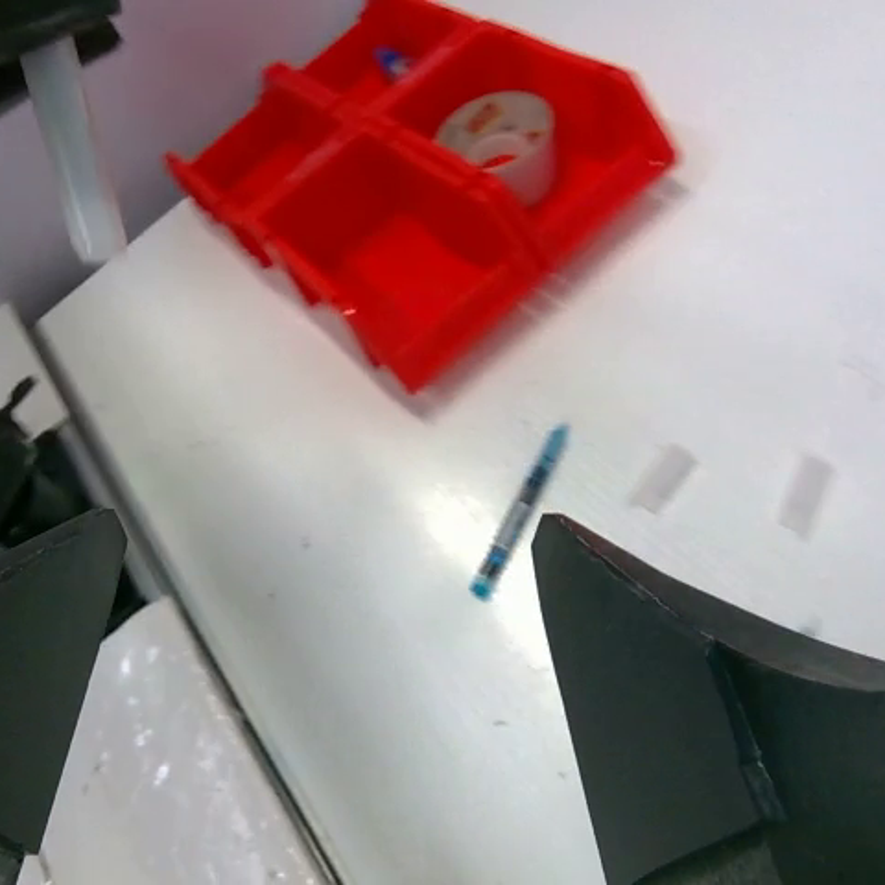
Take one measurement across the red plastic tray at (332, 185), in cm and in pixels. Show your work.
Real size ≈ 24.2 cm
Edge pixels: (292, 277), (549, 44)
Size in pixels = sqrt((549 - 292)^2 + (277 - 44)^2) = 347 px
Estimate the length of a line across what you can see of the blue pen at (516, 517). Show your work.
Real size ≈ 11.7 cm
Edge pixels: (477, 597), (562, 425)
Size in pixels = sqrt((562 - 477)^2 + (597 - 425)^2) = 192 px
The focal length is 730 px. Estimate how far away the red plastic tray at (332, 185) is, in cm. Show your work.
Depth = focal length * real size / size in pixels = 730 * 24.2 / 347 = 50.9 cm
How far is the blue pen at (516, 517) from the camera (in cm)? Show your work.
Depth = focal length * real size / size in pixels = 730 * 11.7 / 192 = 44.5 cm
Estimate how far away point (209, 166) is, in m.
0.657
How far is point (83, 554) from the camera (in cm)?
13.1
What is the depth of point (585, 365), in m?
0.457
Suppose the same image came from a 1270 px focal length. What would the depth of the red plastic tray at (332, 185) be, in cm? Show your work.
Depth = focal length * real size / size in pixels = 1270 * 24.2 / 347 = 88.6 cm
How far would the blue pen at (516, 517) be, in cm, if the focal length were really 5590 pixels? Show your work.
Depth = focal length * real size / size in pixels = 5590 * 11.7 / 192 = 340.6 cm
